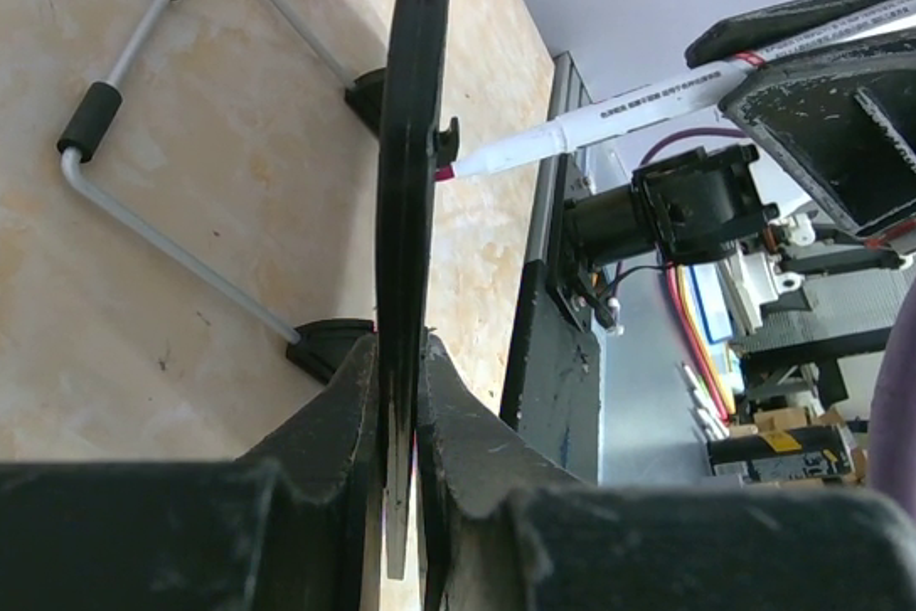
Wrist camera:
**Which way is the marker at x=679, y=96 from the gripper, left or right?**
Right!

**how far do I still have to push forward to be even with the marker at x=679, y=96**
5.5 cm ahead.

